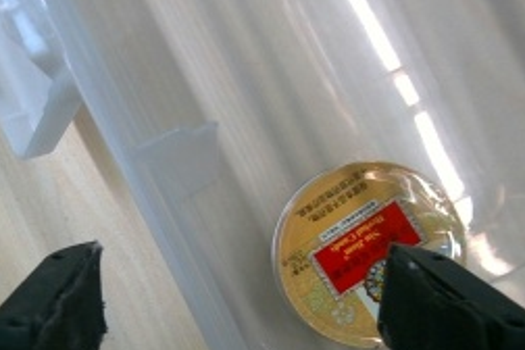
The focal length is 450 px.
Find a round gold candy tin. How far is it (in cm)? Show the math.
Location: (367, 207)
Edge pixels: (295, 309), (427, 181)
Apparent span = √((427 - 295)² + (309 - 181)²) = 184 px
Physical span ≈ 6.7 cm
Depth = focal length × physical span / apparent span = 450 × 6.7 / 184 = 16.4 cm
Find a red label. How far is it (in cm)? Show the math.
Location: (346, 259)
Edge pixels: (325, 275), (406, 221)
Apparent span = √((406 - 325)² + (275 - 221)²) = 97 px
Physical span ≈ 3.6 cm
Depth = focal length × physical span / apparent span = 450 × 3.6 / 97 = 16.7 cm
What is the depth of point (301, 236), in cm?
16.7
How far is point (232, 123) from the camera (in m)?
0.19
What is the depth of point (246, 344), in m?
0.19
